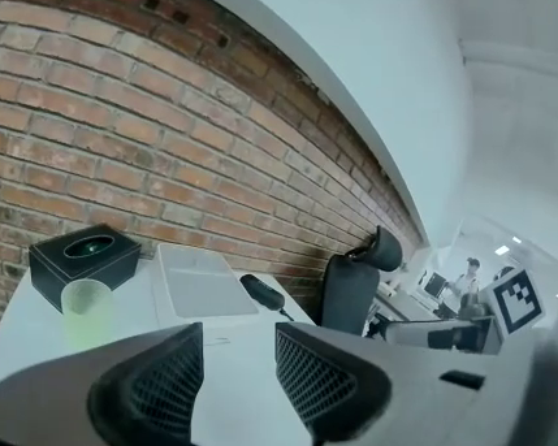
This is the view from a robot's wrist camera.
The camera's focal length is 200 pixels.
If I'm looking through this camera, how far away is pixel (168,221)? I need it in millimeters.
472 mm
Is pixel (297,269) less than 580 mm from the camera?
no
What distance is there between pixel (143,203) and pixel (174,60)? I need it in millimeters.
354 mm
From the camera, how far is pixel (221,285)? I need it in millimeters.
427 mm
Which is further into the scene, pixel (332,389) or pixel (174,60)?
pixel (174,60)
Taking pixel (143,203) as the closer one, how much farther is pixel (371,183)? I need it in millimeters.
595 mm
